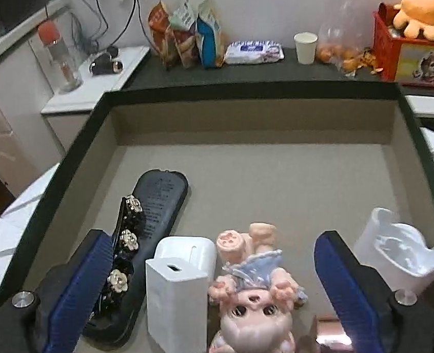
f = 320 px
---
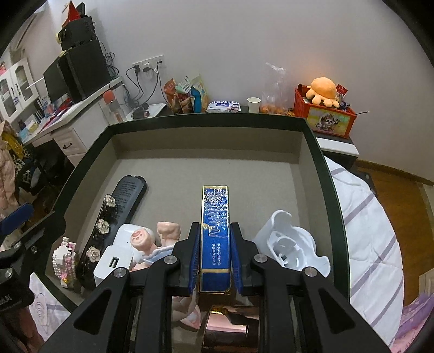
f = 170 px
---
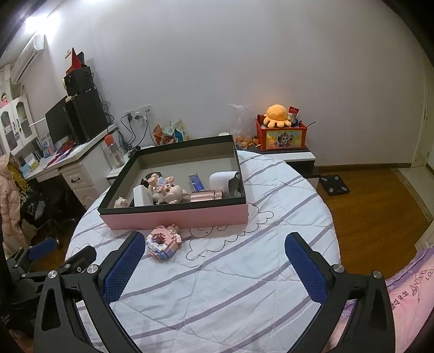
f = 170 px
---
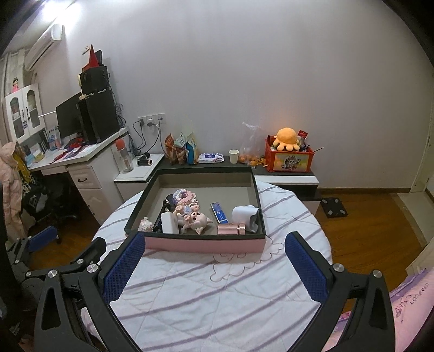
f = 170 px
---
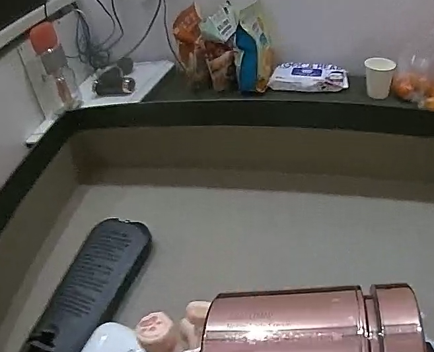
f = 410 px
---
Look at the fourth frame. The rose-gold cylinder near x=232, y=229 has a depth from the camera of 0.302m.
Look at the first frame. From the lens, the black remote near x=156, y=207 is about 0.244m away.
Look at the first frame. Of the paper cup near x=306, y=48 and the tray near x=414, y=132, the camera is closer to the tray.
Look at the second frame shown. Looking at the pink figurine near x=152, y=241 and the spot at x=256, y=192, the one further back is the spot at x=256, y=192.
